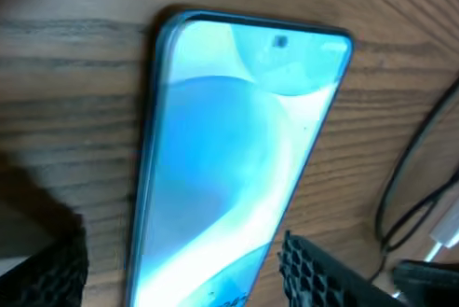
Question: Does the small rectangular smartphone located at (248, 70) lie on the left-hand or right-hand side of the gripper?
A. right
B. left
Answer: A

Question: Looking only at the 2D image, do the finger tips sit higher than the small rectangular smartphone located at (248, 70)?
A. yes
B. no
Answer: B

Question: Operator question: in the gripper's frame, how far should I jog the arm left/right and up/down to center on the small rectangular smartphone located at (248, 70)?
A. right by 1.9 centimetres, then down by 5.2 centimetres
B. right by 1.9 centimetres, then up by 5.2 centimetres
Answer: B

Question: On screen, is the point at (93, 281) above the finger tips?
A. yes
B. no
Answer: B

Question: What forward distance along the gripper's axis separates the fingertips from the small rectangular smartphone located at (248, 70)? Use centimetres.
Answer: 1.5 centimetres

